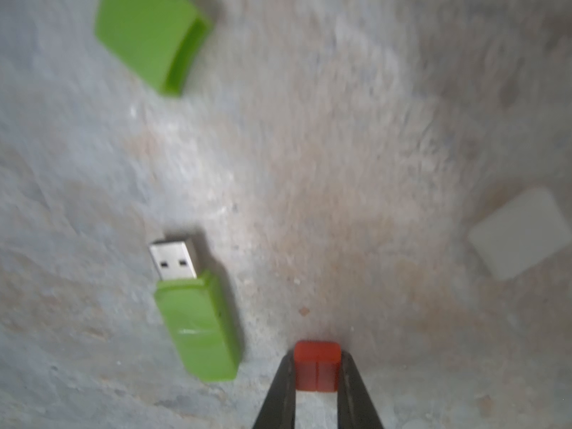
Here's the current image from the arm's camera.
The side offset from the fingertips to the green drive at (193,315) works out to 4.0 centimetres to the left.
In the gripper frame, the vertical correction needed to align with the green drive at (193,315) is 2.9 centimetres up.
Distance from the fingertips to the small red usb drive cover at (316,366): 1.2 centimetres.
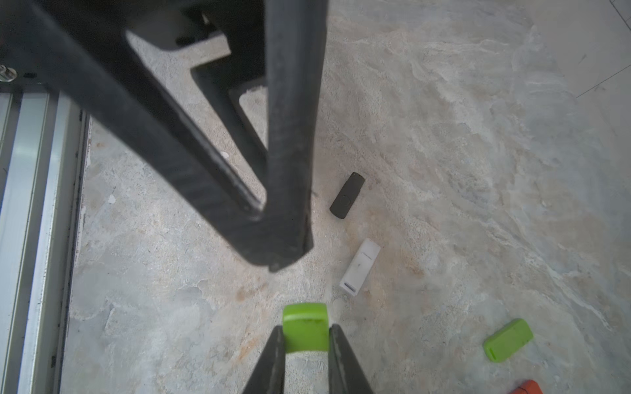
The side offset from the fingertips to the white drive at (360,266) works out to 5.5 centimetres to the right.
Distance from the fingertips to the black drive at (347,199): 16.6 centimetres.
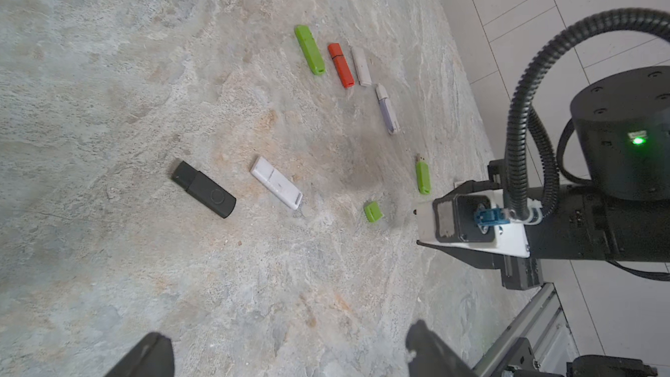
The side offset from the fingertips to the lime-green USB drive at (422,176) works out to 17.7 centimetres to the right.
